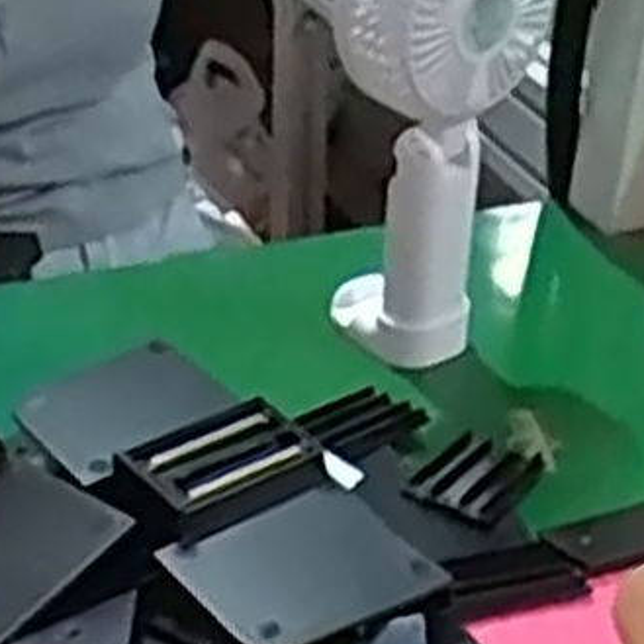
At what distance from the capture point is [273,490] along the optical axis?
0.476 m

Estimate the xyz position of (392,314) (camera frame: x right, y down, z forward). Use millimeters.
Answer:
(30, -3, 610)

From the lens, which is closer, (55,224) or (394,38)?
(394,38)

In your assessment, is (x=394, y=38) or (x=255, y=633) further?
(x=394, y=38)

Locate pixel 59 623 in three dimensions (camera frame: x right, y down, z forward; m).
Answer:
(-0.081, 0.093, 0.441)

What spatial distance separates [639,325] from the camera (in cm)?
71.4

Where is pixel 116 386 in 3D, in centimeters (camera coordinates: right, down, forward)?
(-7.4, 2.4, 52.2)

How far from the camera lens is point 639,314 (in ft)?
2.338

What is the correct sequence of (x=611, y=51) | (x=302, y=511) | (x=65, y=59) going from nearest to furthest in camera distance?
(x=302, y=511) < (x=611, y=51) < (x=65, y=59)

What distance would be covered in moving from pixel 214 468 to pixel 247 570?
4.5 cm

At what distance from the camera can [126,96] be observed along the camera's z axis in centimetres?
108.2

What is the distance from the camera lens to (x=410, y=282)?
0.601 metres

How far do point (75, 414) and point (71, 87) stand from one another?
1.583 ft

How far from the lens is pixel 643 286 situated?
70.9 cm

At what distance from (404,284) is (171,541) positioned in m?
0.191

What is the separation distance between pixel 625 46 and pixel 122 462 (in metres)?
0.353

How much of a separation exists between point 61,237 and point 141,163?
0.104 m

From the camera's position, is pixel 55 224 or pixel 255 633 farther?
pixel 55 224

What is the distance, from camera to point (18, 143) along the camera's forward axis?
0.985 meters

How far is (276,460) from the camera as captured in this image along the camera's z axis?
0.486 meters

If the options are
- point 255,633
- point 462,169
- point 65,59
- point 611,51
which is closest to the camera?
point 255,633

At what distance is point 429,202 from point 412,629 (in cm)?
20.5

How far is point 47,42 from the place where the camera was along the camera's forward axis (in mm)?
938
